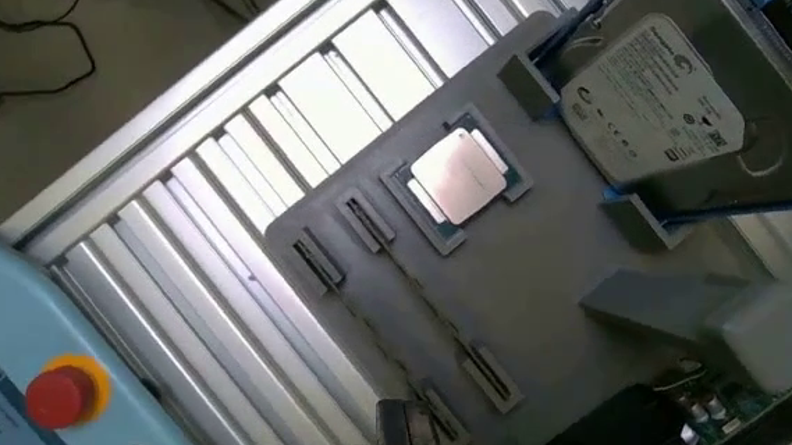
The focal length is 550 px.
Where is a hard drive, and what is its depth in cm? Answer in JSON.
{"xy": [654, 92], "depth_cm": 21.8}
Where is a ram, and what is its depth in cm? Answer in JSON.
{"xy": [404, 328], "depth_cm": 31.2}
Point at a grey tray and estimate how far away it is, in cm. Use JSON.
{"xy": [571, 245], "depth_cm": 30.9}
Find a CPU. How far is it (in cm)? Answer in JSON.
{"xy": [458, 177], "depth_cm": 29.7}
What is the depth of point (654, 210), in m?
0.28
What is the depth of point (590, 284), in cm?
30.9
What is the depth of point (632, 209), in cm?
27.7
